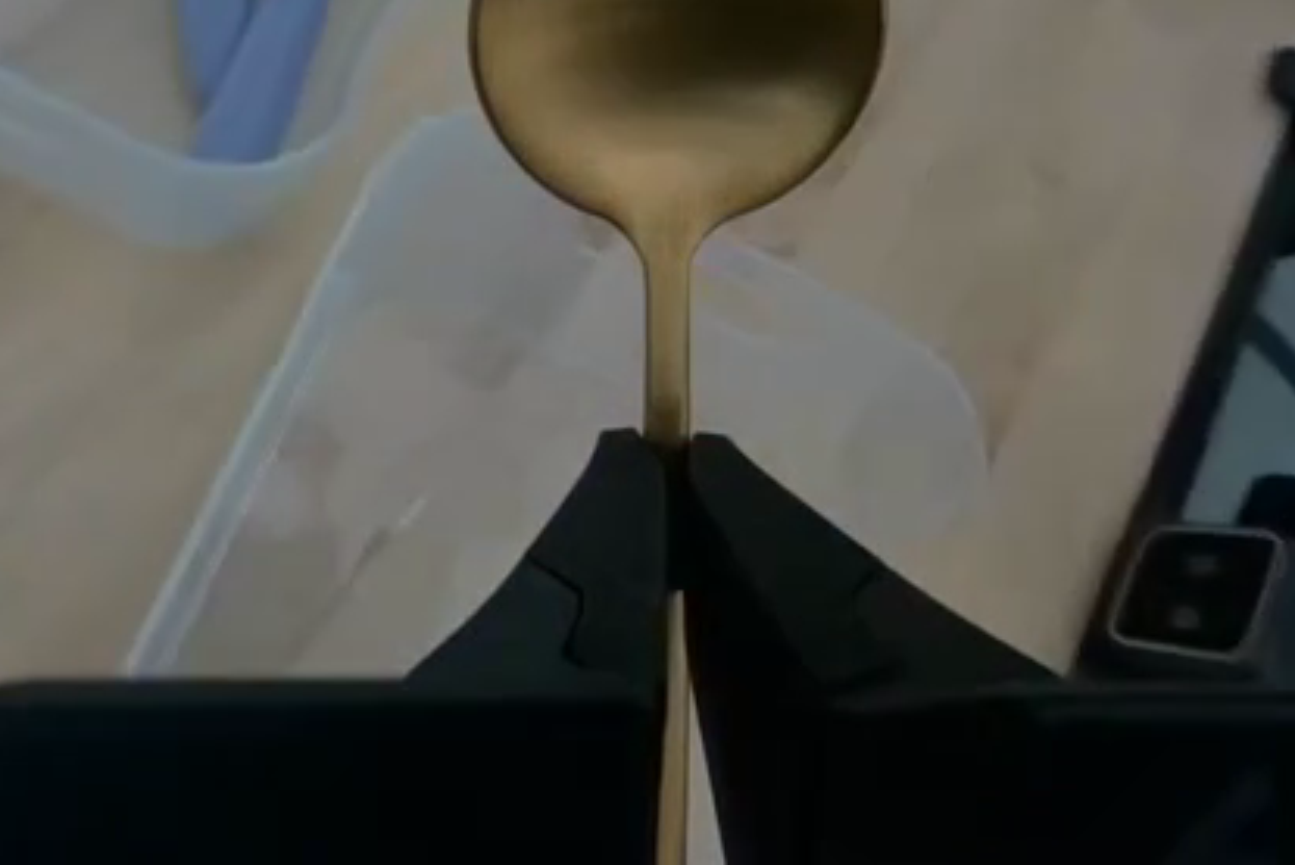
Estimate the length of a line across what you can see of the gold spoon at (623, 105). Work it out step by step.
Actual span: about 3.6 cm
Edges: (468, 26), (790, 190)
Span in the image = sqrt((790 - 468)^2 + (190 - 26)^2) = 361 px
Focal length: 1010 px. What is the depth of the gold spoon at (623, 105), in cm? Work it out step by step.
Depth = focal length * actual span / span in the image = 1010 * 3.6 / 361 = 10.1 cm
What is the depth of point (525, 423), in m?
0.26
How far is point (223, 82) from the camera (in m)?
0.24
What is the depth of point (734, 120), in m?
0.10
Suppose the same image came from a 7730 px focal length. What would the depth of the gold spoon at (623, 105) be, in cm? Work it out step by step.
Depth = focal length * actual span / span in the image = 7730 * 3.6 / 361 = 77.1 cm
